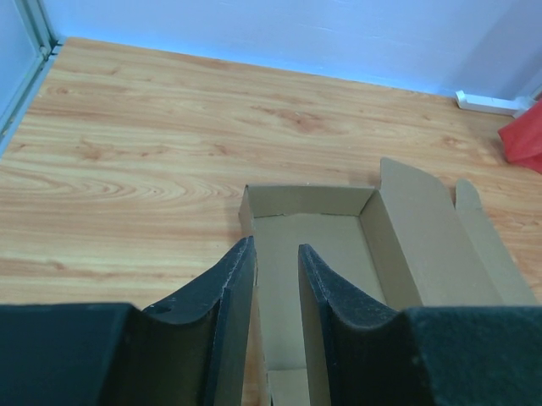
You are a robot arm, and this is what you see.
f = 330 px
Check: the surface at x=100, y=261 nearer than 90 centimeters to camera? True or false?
True.
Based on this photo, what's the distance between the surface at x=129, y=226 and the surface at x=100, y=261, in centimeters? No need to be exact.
6 centimeters.
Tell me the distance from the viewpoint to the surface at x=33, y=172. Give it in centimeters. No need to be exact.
43 centimeters.
